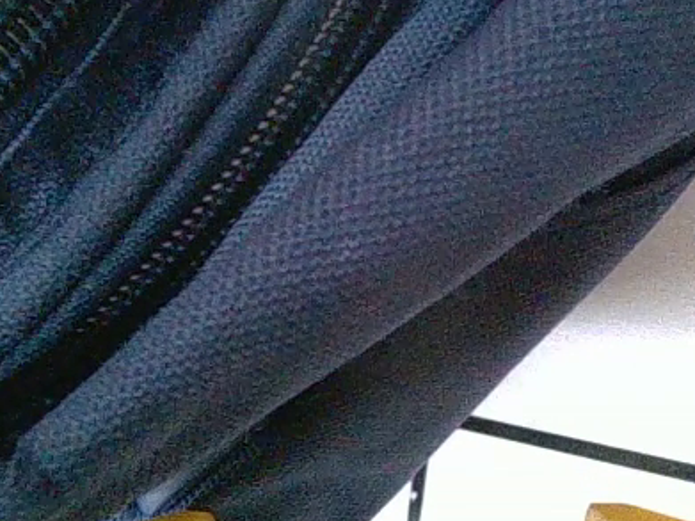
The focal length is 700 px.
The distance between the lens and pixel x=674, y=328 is 6 inches.
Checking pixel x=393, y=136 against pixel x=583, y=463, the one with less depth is pixel x=393, y=136.
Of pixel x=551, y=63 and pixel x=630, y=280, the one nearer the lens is pixel x=551, y=63.
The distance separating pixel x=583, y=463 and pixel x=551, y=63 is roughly 5 inches.
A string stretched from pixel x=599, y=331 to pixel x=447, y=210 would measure 4 inches.
